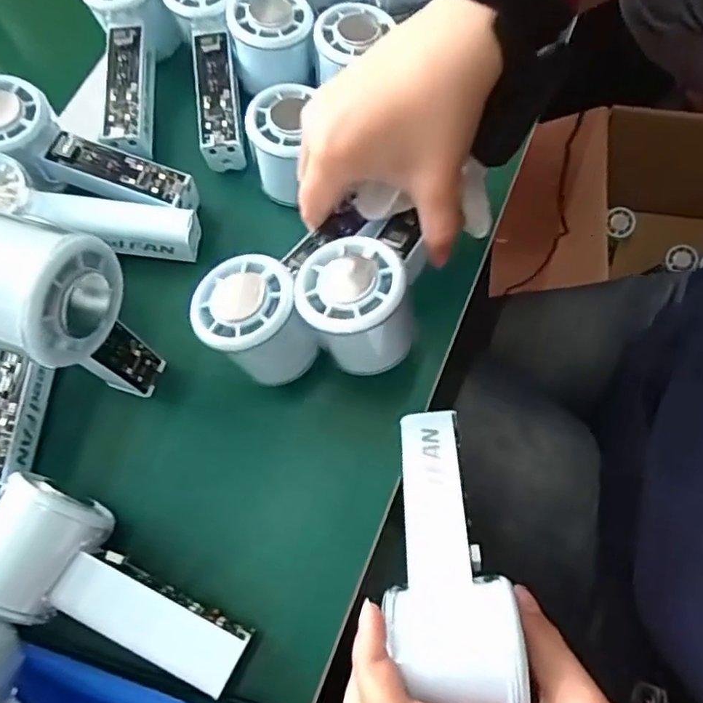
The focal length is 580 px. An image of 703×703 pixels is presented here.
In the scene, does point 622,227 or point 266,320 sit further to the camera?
point 622,227

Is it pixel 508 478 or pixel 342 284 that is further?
pixel 508 478

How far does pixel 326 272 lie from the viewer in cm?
30.8

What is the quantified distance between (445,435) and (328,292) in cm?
10.2

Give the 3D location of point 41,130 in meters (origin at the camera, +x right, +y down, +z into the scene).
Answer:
(-0.198, -0.142, 0.387)

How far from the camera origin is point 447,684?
239mm

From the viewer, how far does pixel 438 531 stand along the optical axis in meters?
0.289

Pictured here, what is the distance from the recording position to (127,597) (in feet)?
0.989

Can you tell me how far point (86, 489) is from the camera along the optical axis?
0.352m

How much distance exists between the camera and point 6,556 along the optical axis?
0.962 ft

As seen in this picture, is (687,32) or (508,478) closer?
(508,478)

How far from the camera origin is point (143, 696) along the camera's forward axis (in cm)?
29.3

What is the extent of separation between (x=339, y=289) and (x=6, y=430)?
8.04 inches

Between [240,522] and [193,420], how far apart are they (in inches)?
2.81

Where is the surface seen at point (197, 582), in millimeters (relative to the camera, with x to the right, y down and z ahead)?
(-86, 130, 334)

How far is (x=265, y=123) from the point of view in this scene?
370 millimetres

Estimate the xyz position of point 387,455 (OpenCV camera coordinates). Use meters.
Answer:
(0.024, 0.067, 0.373)

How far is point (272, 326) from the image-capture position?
0.305 meters

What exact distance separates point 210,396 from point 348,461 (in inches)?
3.87

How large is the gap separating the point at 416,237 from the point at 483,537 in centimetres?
22.2

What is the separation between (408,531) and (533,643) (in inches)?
2.96

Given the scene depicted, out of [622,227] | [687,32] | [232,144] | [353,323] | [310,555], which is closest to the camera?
[353,323]

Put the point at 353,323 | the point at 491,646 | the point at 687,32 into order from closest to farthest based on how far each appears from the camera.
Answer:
the point at 491,646 < the point at 353,323 < the point at 687,32
